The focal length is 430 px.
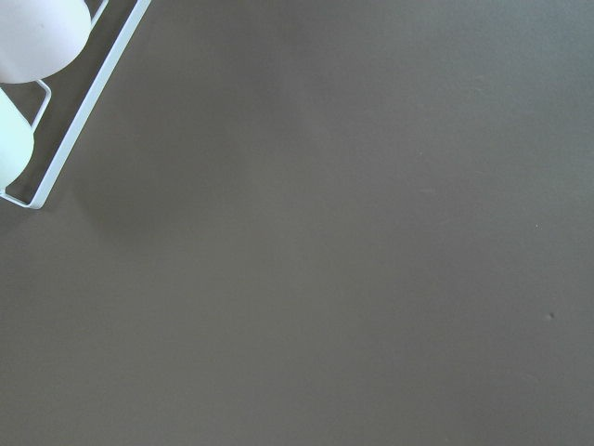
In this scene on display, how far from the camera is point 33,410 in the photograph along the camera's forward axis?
0.32 meters

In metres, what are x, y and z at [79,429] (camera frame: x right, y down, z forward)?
(-0.162, 0.152, 0.320)

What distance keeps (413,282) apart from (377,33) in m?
0.20

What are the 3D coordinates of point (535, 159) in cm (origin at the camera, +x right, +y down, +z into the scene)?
(19.0, -5.3, 34.3)

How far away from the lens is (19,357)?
12.63 inches

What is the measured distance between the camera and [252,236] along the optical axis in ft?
1.09

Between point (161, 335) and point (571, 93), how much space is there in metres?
0.38

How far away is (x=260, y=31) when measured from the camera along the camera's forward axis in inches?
13.28

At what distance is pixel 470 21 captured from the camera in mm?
346

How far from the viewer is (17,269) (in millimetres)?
324

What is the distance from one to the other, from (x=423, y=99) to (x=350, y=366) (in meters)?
0.22

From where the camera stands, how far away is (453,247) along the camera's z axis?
338mm

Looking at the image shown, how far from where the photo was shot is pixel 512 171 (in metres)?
0.34

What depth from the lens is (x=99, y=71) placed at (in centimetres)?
32.0

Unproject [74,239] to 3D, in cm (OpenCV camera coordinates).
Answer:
(-16.9, 1.0, 32.7)

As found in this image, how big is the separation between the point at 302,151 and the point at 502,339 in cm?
21.3

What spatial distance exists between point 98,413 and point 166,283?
4.25 inches

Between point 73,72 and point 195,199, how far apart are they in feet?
0.42
